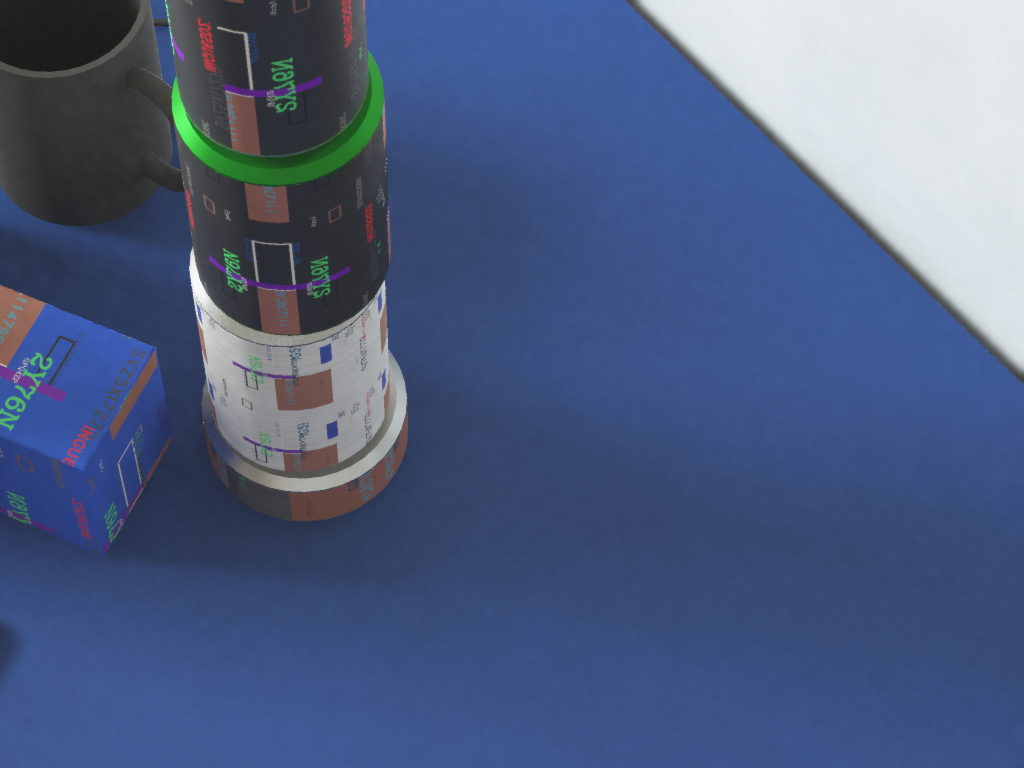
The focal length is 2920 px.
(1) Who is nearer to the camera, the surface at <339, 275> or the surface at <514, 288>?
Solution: the surface at <339, 275>
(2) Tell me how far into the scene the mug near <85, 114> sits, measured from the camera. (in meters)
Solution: 1.217 m
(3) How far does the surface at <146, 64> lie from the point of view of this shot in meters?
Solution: 1.226 m
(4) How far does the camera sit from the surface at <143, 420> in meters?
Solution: 1.189 m
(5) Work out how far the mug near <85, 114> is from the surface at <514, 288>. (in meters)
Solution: 0.201 m
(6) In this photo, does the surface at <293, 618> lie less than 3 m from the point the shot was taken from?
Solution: yep
